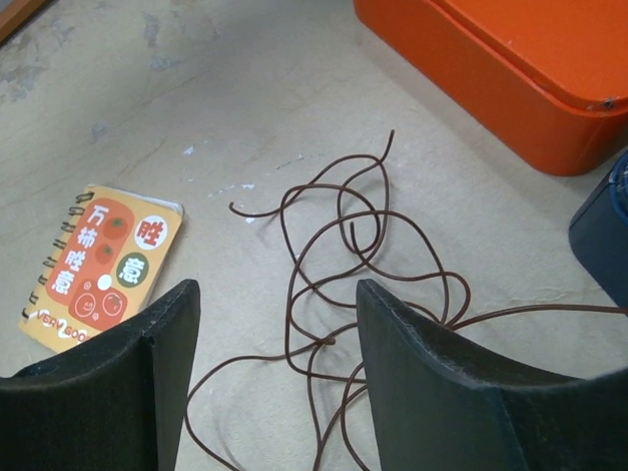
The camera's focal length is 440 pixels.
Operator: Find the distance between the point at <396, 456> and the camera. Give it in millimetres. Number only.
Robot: 100
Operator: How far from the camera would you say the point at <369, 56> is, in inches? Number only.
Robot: 10.9
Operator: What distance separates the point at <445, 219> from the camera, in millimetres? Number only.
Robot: 230
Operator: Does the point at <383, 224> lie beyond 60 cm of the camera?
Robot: No
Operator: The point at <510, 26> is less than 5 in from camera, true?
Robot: No
